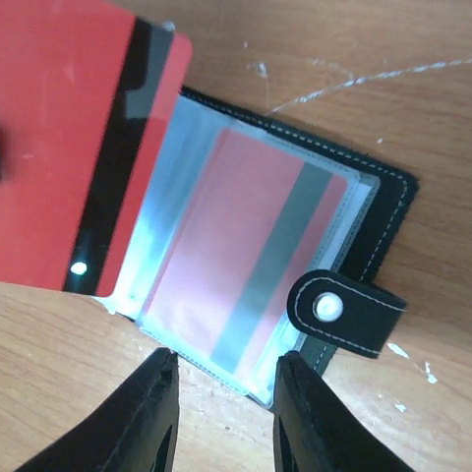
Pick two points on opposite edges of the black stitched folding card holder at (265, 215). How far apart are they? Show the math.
Real size ≈ 10.1 cm
Opposite edges: (223, 382), (316, 136)
Size in pixels = √((316 − 223)² + (382 − 136)²) = 263 px
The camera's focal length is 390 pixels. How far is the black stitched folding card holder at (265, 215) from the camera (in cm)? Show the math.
Distance = focal length × real size / size in pixels = 390 × 10.1 / 263 = 15.0 cm
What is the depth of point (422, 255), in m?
0.137
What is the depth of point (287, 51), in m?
0.151
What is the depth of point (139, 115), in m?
0.109
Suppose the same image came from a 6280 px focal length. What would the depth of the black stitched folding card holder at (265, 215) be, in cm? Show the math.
Distance = focal length × real size / size in pixels = 6280 × 10.1 / 263 = 241.2 cm
